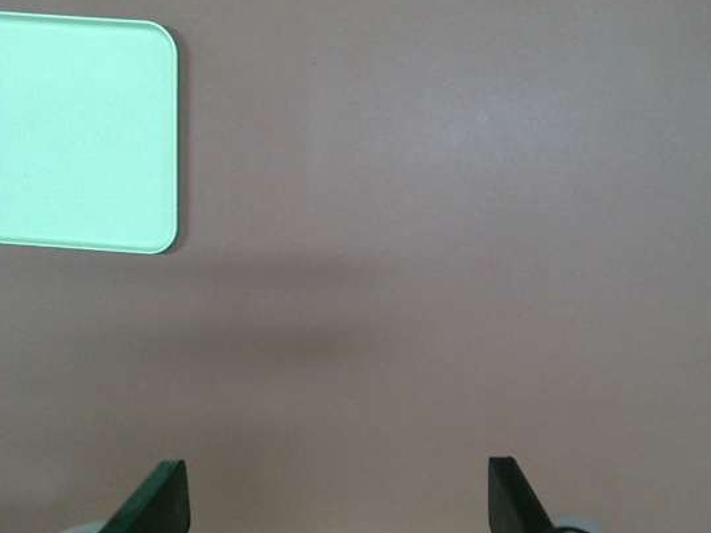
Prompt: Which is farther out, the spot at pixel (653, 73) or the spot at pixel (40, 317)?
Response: The spot at pixel (40, 317)

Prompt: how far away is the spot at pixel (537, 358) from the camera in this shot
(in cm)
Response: 61.8 cm

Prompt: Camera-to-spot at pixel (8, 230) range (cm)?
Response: 64.1 cm

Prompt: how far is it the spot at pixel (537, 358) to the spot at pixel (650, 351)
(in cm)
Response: 13.8 cm

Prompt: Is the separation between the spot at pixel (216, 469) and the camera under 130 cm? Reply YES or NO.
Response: YES

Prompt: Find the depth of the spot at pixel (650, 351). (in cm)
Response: 60.6 cm

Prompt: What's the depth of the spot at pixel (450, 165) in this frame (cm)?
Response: 59.2 cm

